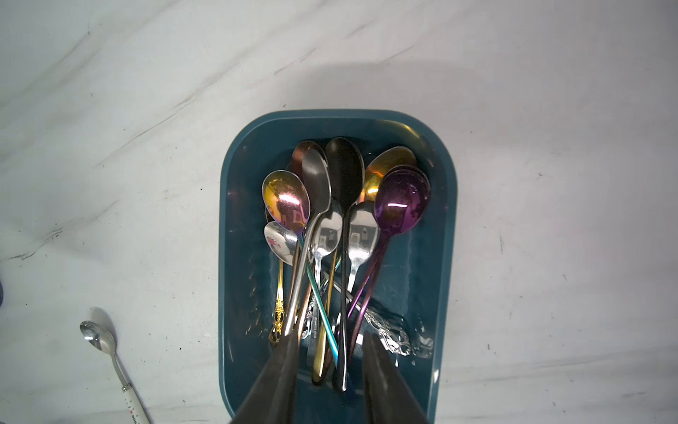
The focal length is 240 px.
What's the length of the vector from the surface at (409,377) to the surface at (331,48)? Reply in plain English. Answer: The surface at (331,48) lies at a distance from the surface at (409,377) of about 0.281 m.
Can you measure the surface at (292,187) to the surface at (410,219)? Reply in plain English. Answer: The surface at (410,219) lies at a distance from the surface at (292,187) of about 0.097 m.
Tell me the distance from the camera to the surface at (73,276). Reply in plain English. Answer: Seen from the camera, the surface at (73,276) lies at a depth of 0.310 m.
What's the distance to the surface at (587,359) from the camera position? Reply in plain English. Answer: The depth of the surface at (587,359) is 0.193 m.
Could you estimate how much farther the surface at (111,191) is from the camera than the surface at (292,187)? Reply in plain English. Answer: Relative to the camera, the surface at (111,191) is deeper than the surface at (292,187) by 0.090 m.
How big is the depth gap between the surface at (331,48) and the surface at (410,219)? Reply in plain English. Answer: Taking the surface at (410,219) as the reference, the surface at (331,48) is farther away by 0.035 m.
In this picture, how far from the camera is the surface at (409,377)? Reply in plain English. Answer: Seen from the camera, the surface at (409,377) lies at a depth of 0.204 m.
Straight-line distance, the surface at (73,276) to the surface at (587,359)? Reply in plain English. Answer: The surface at (73,276) and the surface at (587,359) sit about 0.559 m from each other.
